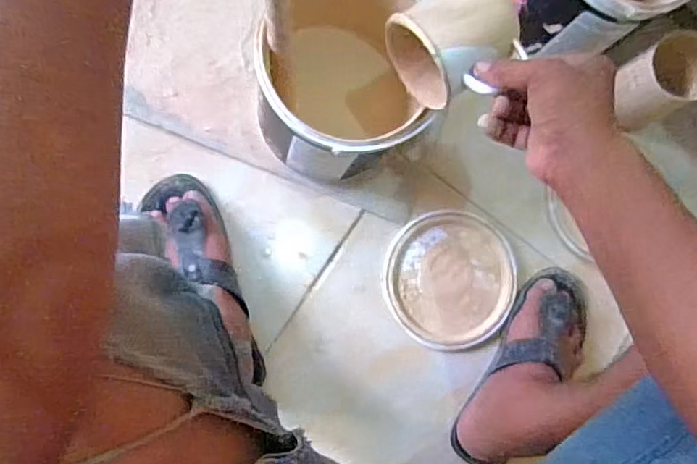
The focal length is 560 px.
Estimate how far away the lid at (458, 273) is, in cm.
72.7
